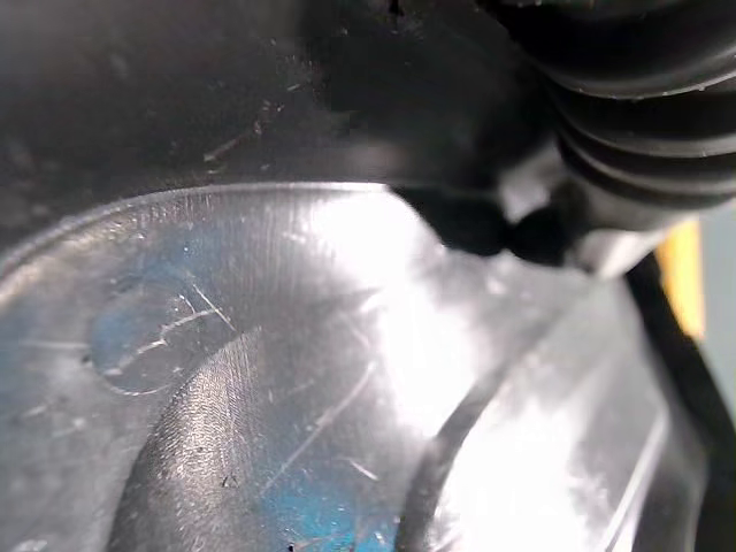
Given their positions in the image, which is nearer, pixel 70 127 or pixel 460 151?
pixel 70 127

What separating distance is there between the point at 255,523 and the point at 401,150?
3.07 inches

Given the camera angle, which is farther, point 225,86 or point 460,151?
point 460,151

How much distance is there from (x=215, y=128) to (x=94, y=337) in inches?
1.69

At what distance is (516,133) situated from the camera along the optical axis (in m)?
0.08

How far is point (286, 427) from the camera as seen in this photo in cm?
6.8

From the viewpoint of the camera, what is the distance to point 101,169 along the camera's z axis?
0.06 metres

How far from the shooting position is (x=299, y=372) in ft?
0.23

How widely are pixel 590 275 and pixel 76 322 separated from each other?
10.5 cm

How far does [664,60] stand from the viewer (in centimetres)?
4.3

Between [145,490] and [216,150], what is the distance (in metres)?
0.06

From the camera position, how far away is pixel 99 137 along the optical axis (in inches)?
2.17

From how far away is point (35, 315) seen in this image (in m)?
0.06

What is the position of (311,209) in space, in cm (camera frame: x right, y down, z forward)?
(-1.4, -1.6, 7.0)

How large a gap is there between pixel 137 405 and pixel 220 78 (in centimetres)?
6.0

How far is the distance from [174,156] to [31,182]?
0.068 ft

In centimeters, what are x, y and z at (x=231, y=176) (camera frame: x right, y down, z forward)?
(-2.8, -2.1, 6.5)

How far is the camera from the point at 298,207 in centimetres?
6.9

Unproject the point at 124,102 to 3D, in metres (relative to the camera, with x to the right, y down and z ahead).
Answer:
(-0.041, -0.029, 0.055)

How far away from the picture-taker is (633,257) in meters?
0.07
